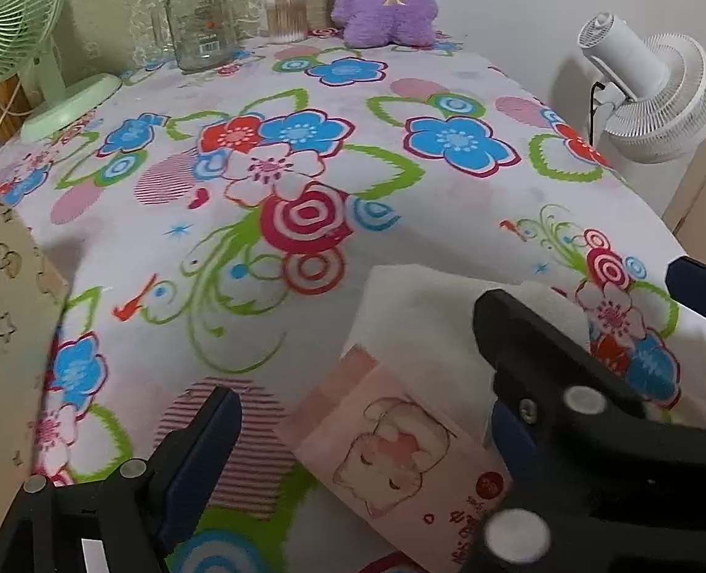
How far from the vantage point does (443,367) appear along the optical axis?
11.6 cm

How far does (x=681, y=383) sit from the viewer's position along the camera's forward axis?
4.90 inches

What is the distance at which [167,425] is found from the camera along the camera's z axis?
12.9 cm

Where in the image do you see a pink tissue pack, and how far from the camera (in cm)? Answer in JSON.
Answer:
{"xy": [409, 468], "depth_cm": 9.9}

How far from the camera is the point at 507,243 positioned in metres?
0.182

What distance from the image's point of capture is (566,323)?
0.400ft

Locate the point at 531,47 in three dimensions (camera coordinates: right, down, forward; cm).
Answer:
(33.3, -45.6, 55.3)

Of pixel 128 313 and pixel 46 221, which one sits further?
pixel 46 221

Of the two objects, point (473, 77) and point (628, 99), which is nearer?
point (473, 77)

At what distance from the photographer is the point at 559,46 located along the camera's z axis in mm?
550

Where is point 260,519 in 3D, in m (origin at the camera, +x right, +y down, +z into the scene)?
(-0.032, 0.078, 0.107)

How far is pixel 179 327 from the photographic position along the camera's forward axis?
0.157 metres

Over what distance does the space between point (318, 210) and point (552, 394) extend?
6.39 inches

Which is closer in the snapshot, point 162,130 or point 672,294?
point 672,294

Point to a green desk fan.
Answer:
(0, 10)

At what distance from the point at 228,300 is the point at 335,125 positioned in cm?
16.5

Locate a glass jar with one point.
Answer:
(197, 19)

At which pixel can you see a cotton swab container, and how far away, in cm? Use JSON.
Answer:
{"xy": [287, 16], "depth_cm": 41.0}

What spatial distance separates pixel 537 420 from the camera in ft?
0.201

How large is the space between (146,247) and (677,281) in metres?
0.262

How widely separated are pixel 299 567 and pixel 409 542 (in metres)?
0.037
